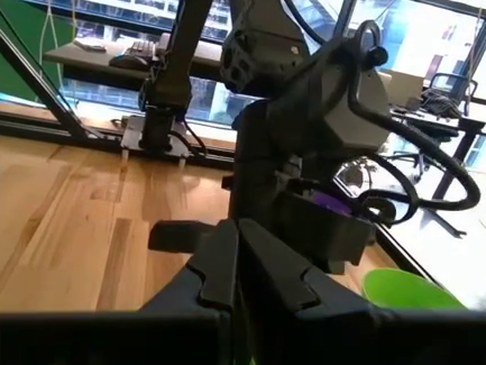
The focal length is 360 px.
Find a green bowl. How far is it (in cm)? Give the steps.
Location: (394, 289)
Opposite edges: (362, 287), (445, 291)
Apparent size = sqrt((445 - 362)**2 + (291 - 287)**2) = 83 px
True size ~ 9.6 cm
Distance from the camera = focal length * true size / apparent size = 360 * 9.6 / 83 = 41.6 cm
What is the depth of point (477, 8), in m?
3.358
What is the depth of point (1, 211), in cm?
44.3
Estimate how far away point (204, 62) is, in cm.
113.7
